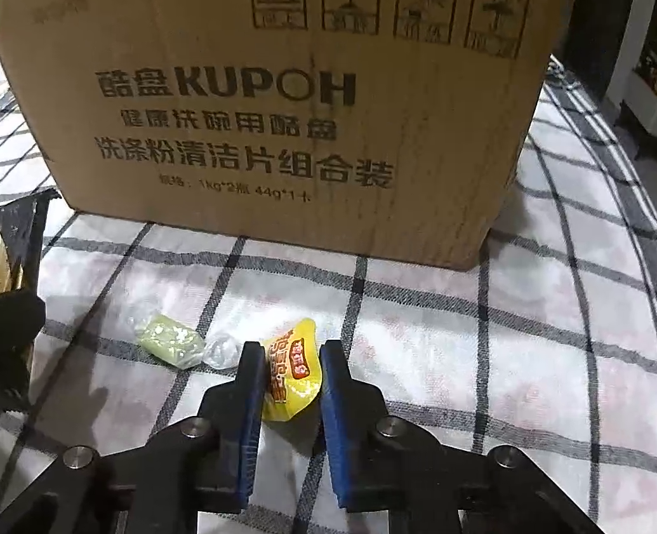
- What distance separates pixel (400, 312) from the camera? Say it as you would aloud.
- seventeen centimetres
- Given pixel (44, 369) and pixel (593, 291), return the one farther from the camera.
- pixel (593, 291)
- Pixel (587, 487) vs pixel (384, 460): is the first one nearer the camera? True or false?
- false
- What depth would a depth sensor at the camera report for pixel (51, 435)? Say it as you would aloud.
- twelve centimetres
